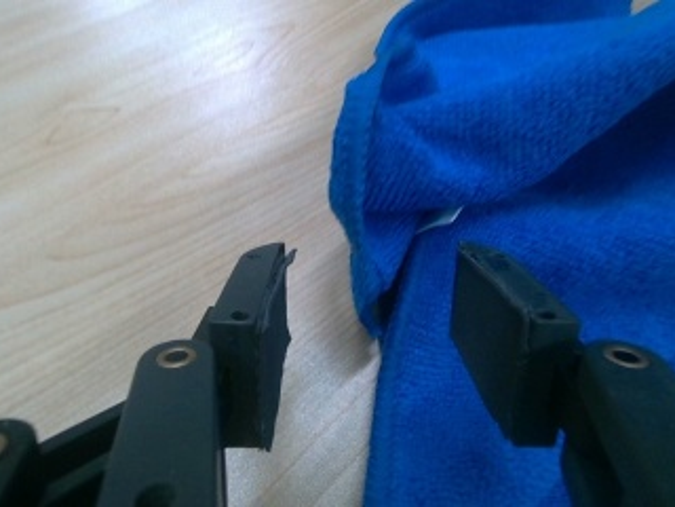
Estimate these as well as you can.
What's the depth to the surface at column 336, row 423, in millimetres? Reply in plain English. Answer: Relative to the camera, the surface at column 336, row 423 sits at a depth of 128 mm.
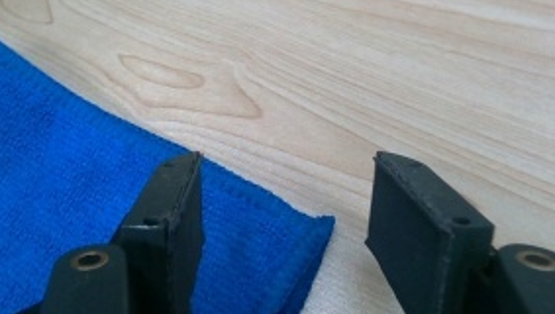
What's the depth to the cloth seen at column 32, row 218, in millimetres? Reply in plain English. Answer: Relative to the camera, the cloth seen at column 32, row 218 sits at a depth of 124 mm.
